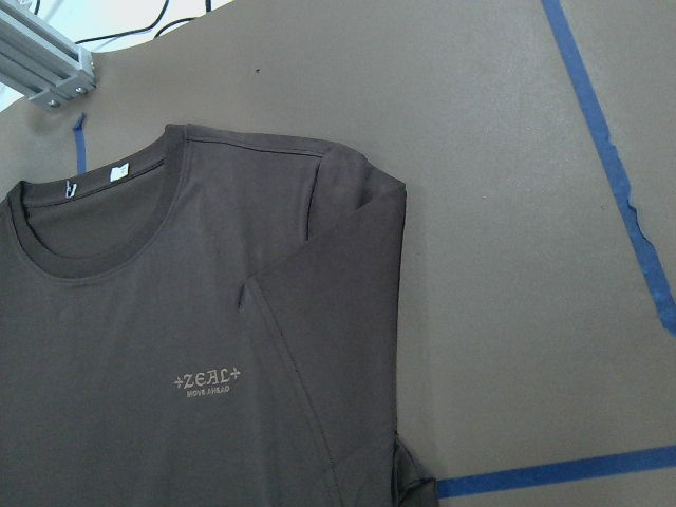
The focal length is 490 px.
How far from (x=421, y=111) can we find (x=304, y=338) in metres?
0.18

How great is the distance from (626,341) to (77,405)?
1.269 feet

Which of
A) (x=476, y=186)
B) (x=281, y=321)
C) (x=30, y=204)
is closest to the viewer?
(x=476, y=186)

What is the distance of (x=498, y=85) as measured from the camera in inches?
12.77

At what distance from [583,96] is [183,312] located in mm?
311

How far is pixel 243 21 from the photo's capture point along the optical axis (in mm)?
413

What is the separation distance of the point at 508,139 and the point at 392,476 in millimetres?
220

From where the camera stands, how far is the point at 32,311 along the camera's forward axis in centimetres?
42.1

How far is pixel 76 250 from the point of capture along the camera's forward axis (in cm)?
41.9

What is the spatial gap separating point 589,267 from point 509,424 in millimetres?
101

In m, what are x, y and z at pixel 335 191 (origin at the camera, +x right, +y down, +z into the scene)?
(-0.003, -0.042, 0.343)

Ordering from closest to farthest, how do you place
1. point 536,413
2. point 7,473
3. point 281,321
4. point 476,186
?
point 536,413 < point 476,186 < point 281,321 < point 7,473

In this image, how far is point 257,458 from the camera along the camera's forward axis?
32.1 cm

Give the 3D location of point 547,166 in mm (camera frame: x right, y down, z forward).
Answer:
(129, -53, 302)

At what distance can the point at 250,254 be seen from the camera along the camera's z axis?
359 millimetres

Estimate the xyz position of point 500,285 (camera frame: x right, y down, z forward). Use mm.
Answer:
(97, 20, 296)

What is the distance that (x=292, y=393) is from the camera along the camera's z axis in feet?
1.06

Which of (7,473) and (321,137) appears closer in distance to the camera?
(321,137)

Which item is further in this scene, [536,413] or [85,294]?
[85,294]

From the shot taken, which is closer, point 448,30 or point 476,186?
point 476,186

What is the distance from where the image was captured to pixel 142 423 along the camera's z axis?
0.36m

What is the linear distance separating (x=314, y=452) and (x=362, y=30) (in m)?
0.30

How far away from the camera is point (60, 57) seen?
0.41m
